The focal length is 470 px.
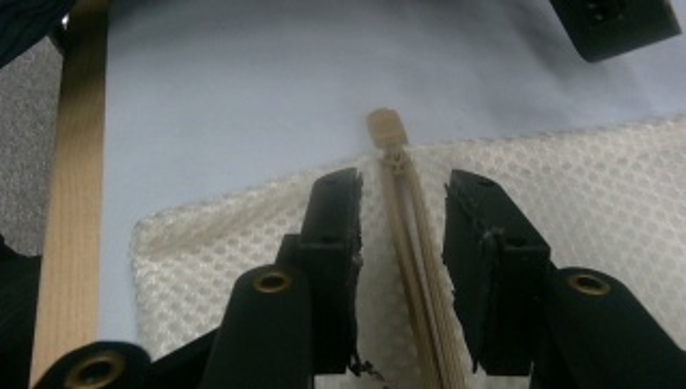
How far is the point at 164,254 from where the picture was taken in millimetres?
122

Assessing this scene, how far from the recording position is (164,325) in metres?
0.101

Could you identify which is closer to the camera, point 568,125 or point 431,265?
point 431,265

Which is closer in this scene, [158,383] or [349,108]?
[158,383]

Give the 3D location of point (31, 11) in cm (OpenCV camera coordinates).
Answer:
(-9.0, -5.3, 13.6)

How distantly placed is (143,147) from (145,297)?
0.171 ft

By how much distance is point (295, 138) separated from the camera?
0.148 metres

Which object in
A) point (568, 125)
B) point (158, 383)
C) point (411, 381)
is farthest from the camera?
point (568, 125)

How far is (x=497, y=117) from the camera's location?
14.9cm

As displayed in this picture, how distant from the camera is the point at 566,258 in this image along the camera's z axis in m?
0.117

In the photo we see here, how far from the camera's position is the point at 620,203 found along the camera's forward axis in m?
0.131

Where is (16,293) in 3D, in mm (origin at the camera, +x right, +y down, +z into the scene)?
(-169, 51, 245)

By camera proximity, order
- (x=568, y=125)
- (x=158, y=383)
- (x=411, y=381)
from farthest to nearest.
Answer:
(x=568, y=125), (x=411, y=381), (x=158, y=383)

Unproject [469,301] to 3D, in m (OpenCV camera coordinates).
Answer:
(0.022, 0.018, 0.080)

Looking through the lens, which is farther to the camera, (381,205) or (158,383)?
(381,205)

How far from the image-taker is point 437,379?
10.9 centimetres

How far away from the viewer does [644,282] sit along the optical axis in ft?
0.397

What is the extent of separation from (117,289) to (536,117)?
134 millimetres

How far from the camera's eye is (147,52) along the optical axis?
0.165m

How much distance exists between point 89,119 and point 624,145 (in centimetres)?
18.2

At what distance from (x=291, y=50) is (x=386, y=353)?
0.106 metres

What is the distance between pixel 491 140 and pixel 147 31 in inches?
4.98

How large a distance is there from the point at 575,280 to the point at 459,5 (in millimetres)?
132
